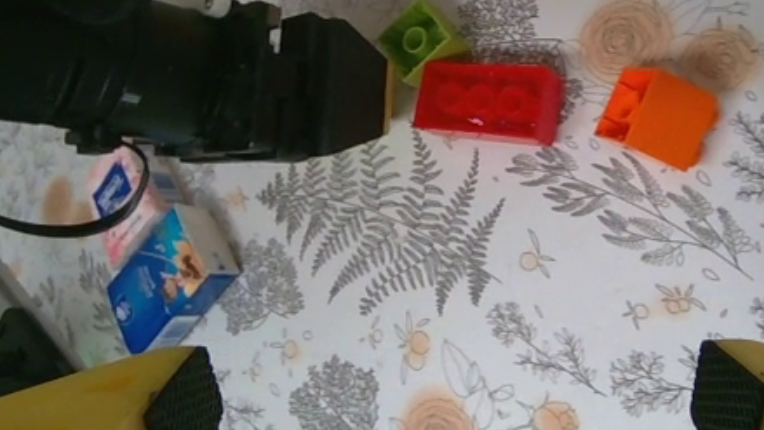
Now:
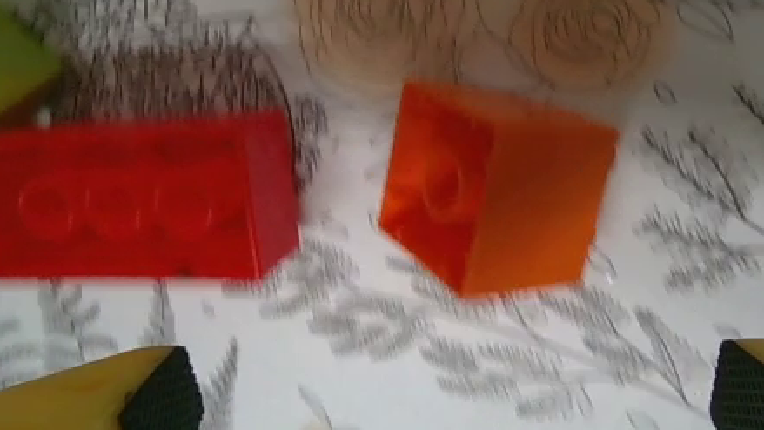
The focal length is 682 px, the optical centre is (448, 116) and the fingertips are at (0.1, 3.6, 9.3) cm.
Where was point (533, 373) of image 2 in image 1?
[655, 236]
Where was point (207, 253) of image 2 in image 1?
[513, 125]
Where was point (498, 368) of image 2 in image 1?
[637, 230]
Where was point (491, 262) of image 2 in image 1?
[639, 141]
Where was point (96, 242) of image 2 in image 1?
[466, 117]
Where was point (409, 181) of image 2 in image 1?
[612, 112]
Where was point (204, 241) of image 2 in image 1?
[514, 119]
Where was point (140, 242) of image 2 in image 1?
[484, 120]
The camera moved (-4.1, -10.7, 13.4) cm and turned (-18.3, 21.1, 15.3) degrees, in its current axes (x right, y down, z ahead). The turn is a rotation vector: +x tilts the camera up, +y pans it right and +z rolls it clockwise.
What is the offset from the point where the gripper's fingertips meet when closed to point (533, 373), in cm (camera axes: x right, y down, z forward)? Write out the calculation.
Same point in image 1: (655, 236)
Lens distortion: small
Corrected for the turn = (655, 236) rotated by (18.3, -21.1, -15.3) degrees = (393, -8)
Parallax in y = -8 - 373 = -381 px
Pixels from centre = -8 - 116 = -124 px
Depth = (focal length * move down - pixels from centre * move ahead) / parallax = (682 * (-10.7) - (-124) * 13.4) / (-381) = (-7297.4 - (-1661.6)) / (-381) = -5635.8 / (-381) = 14.8 cm
Right of the camera = (x - centre x) * depth / focal length = (533 - 448) * 14.8 / 682 = 1.8 cm
Down from the camera = (y - centre y) * depth / focal length = (373 - 116) * 14.8 / 682 = 5.6 cm
From the fingertips = (right, down, depth) - fingertips = (1.8, 5.6, 14.8) - (0.1, 3.6, 9.3) = (1.7, 2.0, 5.5) cm
Would closing now pinch that exact spot? no
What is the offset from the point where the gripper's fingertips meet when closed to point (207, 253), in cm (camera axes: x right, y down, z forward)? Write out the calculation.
Same point in image 1: (513, 125)
Lens distortion: small
Corrected for the turn = (513, 125) rotated by (18.3, -21.1, -15.3) degrees = (223, -87)
Parallax in y = -87 - 253 = -340 px
Pixels from centre = -87 - 116 = -203 px
Depth = (focal length * move down - pixels from centre * move ahead) / parallax = (682 * (-10.7) - (-203) * 13.4) / (-340) = (-7297.4 - (-2720.2)) / (-340) = -4577.2 / (-340) = 13.5 cm
Right of the camera = (x - centre x) * depth / focal length = (207 - 448) * 13.5 / 682 = -4.8 cm
Down from the camera = (y - centre y) * depth / focal length = (253 - 116) * 13.5 / 682 = 2.7 cm
From the fingertips = (right, down, depth) - fingertips = (-4.8, 2.7, 13.5) - (0.1, 3.6, 9.3) = (-4.9, -0.9, 4.2) cm
Would closing now pinch that exact spot? no
